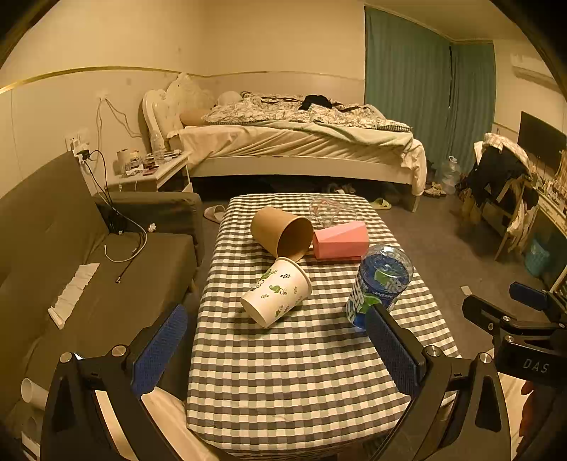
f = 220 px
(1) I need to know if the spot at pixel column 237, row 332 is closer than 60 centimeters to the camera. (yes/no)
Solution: Yes
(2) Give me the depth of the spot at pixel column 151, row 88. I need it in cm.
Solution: From the lens, the spot at pixel column 151, row 88 is about 114.3 centimeters away.
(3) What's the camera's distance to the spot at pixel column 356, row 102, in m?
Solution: The distance from the camera to the spot at pixel column 356, row 102 is 2.299 meters.
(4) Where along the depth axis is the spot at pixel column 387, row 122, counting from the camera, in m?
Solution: The spot at pixel column 387, row 122 has a depth from the camera of 1.270 meters.
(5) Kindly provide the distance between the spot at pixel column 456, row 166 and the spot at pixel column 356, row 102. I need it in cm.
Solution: The vector from the spot at pixel column 456, row 166 to the spot at pixel column 356, row 102 has a length of 151.7 centimeters.
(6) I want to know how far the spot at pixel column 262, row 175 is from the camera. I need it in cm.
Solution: Relative to the camera, the spot at pixel column 262, row 175 sits at a depth of 176.7 centimeters.
